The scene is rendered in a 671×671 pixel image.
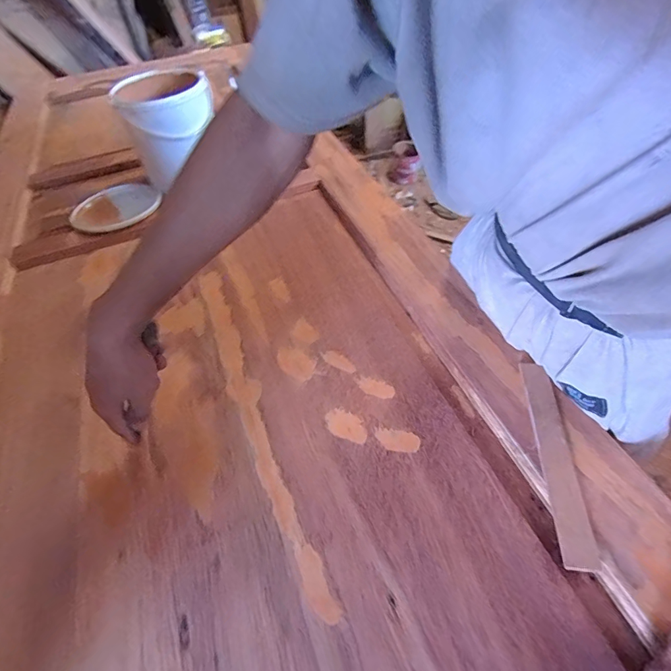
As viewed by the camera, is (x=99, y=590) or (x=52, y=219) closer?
(x=99, y=590)

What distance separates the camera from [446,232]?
2.260m

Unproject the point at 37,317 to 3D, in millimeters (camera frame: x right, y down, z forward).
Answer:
(-496, -30, 675)

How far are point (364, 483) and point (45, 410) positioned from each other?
44.7cm

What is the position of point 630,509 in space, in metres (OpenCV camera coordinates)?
(0.298, 0.176, 0.408)

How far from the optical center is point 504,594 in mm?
377

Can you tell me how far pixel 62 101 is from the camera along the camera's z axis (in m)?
1.315

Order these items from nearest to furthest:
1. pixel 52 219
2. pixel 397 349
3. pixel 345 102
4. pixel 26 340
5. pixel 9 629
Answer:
pixel 345 102 < pixel 9 629 < pixel 397 349 < pixel 26 340 < pixel 52 219

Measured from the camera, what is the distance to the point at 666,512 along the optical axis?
403mm

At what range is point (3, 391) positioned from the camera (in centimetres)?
56.8

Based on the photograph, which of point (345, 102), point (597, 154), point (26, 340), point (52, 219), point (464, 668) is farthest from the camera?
point (52, 219)

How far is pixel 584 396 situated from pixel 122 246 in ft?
2.621

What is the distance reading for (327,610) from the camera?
37.7 cm

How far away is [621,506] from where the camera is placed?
41.0 centimetres

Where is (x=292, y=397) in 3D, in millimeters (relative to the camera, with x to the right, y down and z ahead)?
(-56, 81, 529)

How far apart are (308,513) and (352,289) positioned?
35.0 cm

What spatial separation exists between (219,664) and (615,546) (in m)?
0.384

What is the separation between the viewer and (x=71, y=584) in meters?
0.412

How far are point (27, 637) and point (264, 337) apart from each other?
402mm

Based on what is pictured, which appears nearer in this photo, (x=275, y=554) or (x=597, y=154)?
(x=597, y=154)

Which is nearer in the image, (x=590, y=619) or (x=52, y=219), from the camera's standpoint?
(x=590, y=619)

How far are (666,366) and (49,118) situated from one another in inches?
63.80

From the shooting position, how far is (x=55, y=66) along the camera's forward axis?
1689 millimetres
